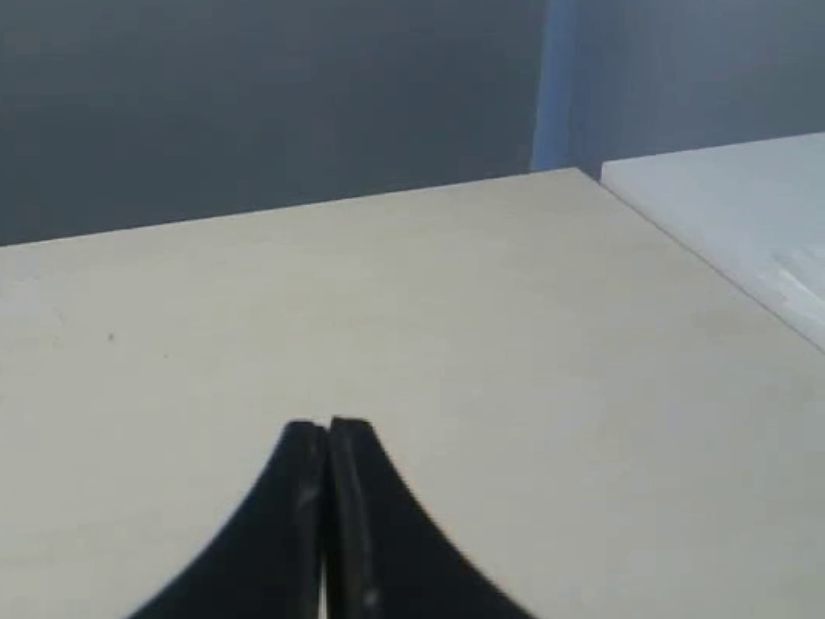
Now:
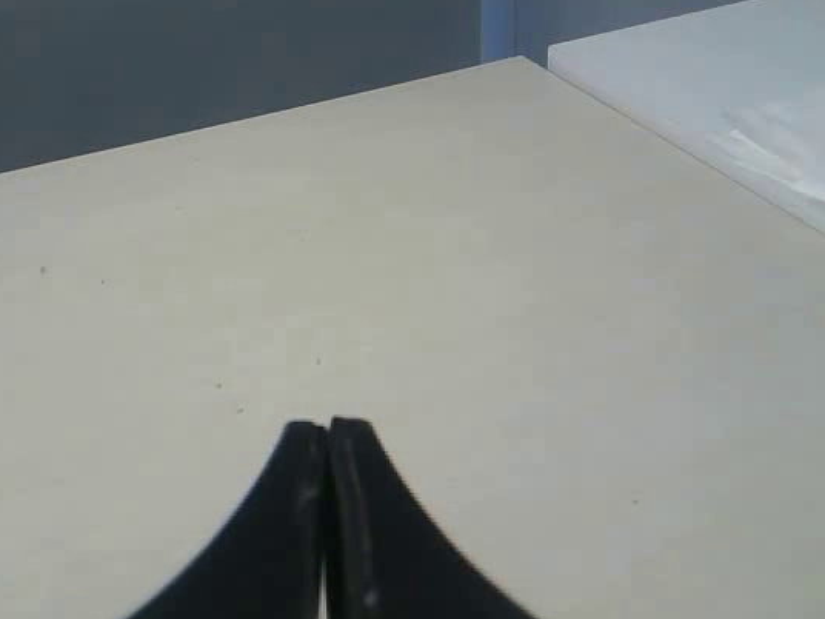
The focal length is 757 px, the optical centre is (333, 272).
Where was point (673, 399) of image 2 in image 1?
[711, 536]
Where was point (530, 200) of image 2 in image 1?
[578, 316]
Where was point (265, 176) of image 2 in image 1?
[324, 264]
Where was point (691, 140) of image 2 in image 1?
[738, 272]
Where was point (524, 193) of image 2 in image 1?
[572, 308]
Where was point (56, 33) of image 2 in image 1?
[136, 106]
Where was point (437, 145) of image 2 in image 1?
[490, 250]
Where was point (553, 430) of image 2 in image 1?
[593, 554]
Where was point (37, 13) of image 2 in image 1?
[122, 87]
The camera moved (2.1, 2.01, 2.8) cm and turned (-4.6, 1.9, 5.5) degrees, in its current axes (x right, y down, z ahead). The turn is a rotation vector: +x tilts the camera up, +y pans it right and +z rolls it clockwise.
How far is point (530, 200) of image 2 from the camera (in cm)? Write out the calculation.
Match in image 1: (578, 316)
Lens distortion: small
Without the rotation = (578, 316) rotated by (4.6, -1.9, -5.5) degrees = (551, 233)
Parallax in y = 233 - 200 = 33 px
Pixels from centre = 233 - 272 = -39 px
Depth = (focal length × move down - pixels from centre × move ahead) / parallax = (757 × 2.01 - (-39) × 2.8) / 33 = (1521.57 - (-109.2)) / 33 = 1630.77 / 33 = 49.4 cm
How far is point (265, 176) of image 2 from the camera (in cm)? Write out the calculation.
Match in image 1: (324, 264)
Lens distortion: small
Without the rotation = (324, 264) rotated by (4.6, -1.9, -5.5) degrees = (295, 205)
Parallax in x = 295 - 265 = 30 px
Pixels from centre = 295 - 333 = -38 px
Depth = (focal length × move right - pixels from centre × move ahead) / parallax = (757 × 2.1 - (-38) × 2.8) / 30 = (1589.7 - (-106.4)) / 30 = 1696.1 / 30 = 56.5 cm
